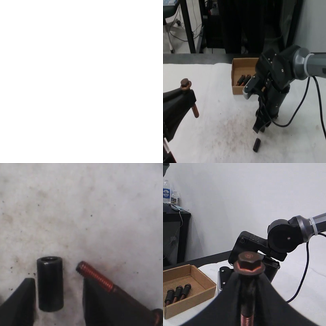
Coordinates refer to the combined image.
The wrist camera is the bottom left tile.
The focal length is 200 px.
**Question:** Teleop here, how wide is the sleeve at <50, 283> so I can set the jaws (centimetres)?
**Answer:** The sleeve at <50, 283> is approximately 1.7 cm in width.

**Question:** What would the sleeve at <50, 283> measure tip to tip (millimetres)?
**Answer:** The longest visible dimension of the sleeve at <50, 283> is 37 mm.

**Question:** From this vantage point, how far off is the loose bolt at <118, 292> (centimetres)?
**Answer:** From the viewpoint of this photo, the loose bolt at <118, 292> is 13.9 cm away.

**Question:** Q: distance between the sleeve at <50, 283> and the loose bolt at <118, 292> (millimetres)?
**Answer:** Straight-line distance, the sleeve at <50, 283> to the loose bolt at <118, 292>: 48 mm.

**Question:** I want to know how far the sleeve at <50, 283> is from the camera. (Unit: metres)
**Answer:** The sleeve at <50, 283> appears at a camera distance of 0.132 m.

